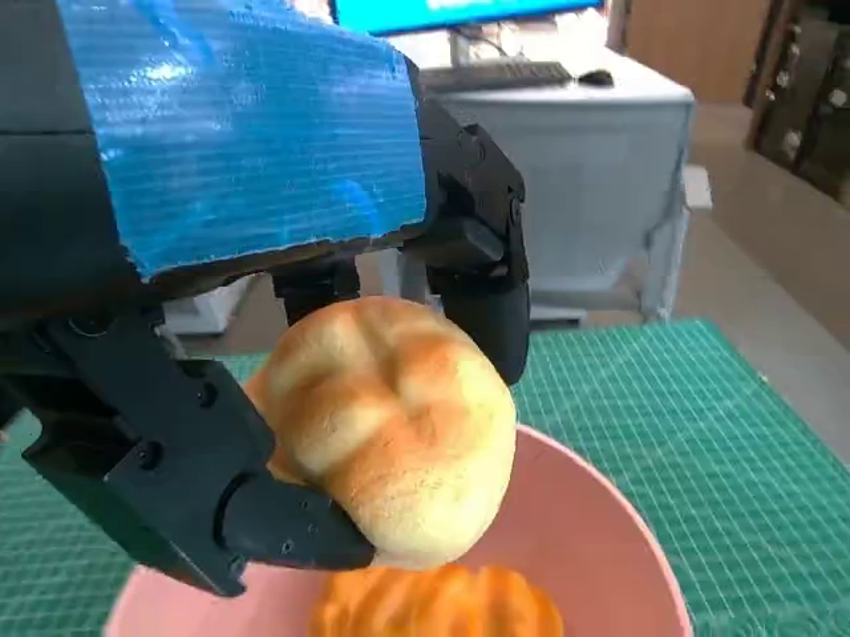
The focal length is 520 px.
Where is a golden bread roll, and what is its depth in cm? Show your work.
Position in the image: (449, 600)
Edges: (320, 600), (551, 600)
Span in the image = 551 - 320 = 231 px
True span ≈ 9.5 cm
Distance from the camera = focal length × true span / span in the image = 520 × 9.5 / 231 = 21.4 cm
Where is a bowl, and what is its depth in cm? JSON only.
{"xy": [565, 530], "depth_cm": 23.3}
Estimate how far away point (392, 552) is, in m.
0.115
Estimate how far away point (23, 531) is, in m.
0.316
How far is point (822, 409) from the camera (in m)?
1.269
